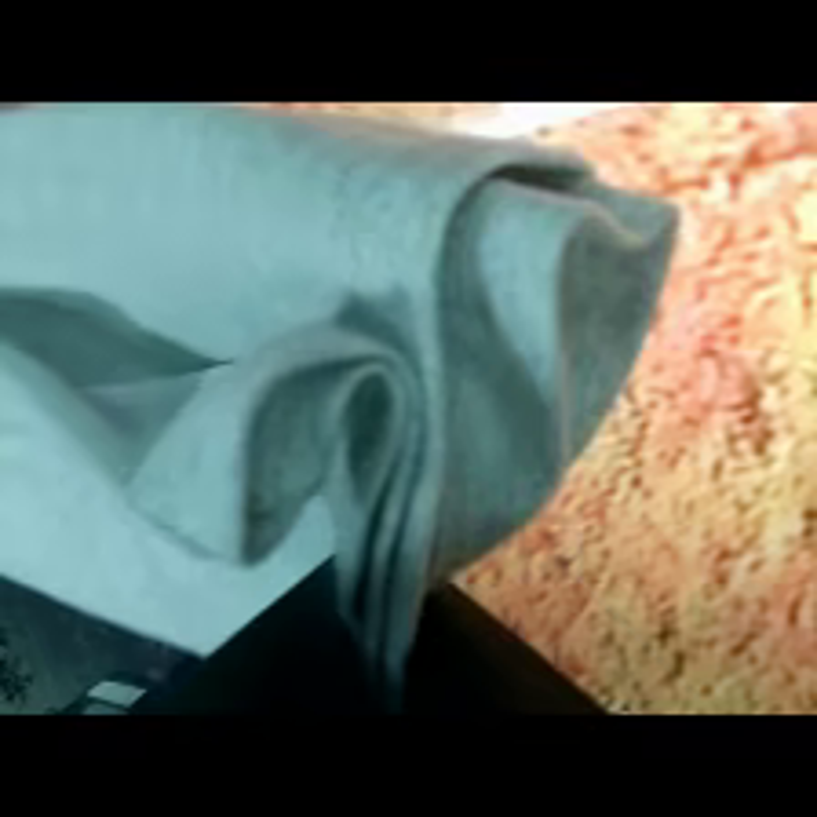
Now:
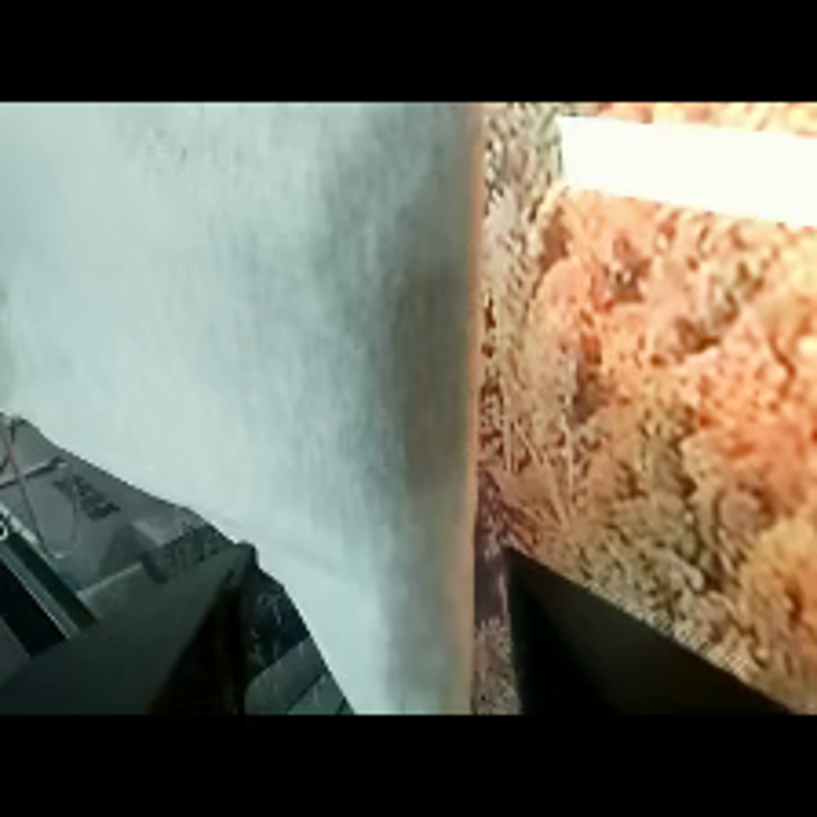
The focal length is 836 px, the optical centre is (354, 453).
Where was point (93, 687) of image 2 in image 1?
on the gripper
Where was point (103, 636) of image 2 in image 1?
on the gripper
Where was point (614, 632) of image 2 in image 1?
on the gripper
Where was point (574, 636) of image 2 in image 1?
on the gripper
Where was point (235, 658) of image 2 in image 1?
on the gripper
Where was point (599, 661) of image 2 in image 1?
on the gripper
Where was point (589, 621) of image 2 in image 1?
on the gripper
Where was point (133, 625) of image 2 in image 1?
on the gripper
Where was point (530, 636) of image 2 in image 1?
on the gripper
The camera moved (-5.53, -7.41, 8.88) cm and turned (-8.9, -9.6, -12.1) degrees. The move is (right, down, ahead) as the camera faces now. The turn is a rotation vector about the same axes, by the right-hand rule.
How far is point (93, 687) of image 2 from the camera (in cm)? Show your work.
Same point in image 1: it moves with the camera, so can't triangulate
Depth ~ 12.8 cm
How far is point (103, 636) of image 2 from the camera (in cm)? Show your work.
Same point in image 1: it moves with the camera, so can't triangulate
Depth ~ 14.1 cm
